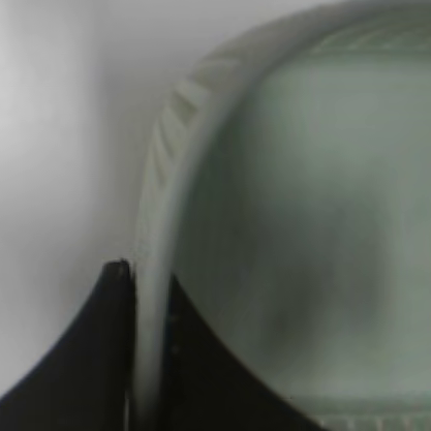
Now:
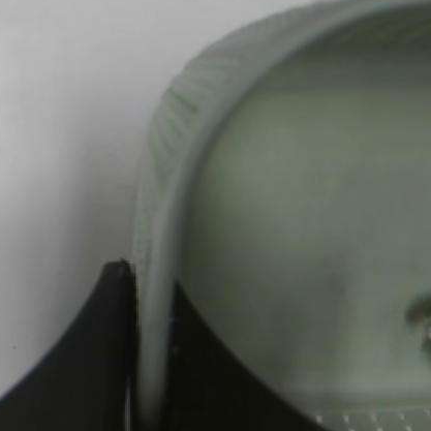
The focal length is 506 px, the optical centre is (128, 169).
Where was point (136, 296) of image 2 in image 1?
on the gripper
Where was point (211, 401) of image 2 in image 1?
on the gripper
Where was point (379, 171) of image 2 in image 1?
out of view
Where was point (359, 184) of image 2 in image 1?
out of view
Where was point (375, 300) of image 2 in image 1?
out of view
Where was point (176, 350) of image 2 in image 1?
on the gripper
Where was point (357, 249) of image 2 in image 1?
out of view
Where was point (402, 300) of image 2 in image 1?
out of view
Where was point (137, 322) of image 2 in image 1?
on the gripper
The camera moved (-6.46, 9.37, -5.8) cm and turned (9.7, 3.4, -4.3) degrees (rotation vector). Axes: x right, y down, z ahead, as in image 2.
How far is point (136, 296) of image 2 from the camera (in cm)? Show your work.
In image 1: it moves with the camera, so can't triangulate
Depth ≈ 10.7 cm
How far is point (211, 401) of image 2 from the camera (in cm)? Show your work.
In image 1: it moves with the camera, so can't triangulate
Depth ≈ 6.7 cm
